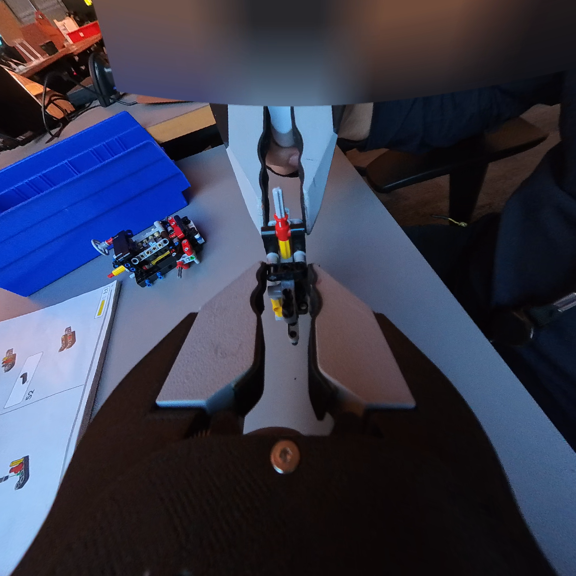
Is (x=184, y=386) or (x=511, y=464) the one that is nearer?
(x=184, y=386)

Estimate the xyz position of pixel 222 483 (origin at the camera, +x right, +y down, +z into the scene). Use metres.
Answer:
(-0.012, 0.037, 0.046)

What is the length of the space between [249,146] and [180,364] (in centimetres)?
14.3

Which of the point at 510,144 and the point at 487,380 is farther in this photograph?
the point at 510,144

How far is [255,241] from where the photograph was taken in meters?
0.300

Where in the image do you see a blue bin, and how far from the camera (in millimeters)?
[87, 193], 303 millimeters

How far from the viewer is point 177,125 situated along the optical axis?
18.02 inches

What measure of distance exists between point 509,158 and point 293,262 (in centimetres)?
172.9

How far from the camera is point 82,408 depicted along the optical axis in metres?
0.216

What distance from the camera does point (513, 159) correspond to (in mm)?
1246

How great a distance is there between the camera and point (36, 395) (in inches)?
9.32

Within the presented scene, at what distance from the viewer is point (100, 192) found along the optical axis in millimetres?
310

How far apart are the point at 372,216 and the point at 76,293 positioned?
395 mm

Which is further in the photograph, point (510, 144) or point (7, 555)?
point (510, 144)

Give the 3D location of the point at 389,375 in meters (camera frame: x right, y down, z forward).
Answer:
(0.030, 0.026, 0.071)

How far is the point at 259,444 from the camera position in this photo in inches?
2.03

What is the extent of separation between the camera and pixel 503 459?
140 mm

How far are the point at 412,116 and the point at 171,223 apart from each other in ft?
1.051
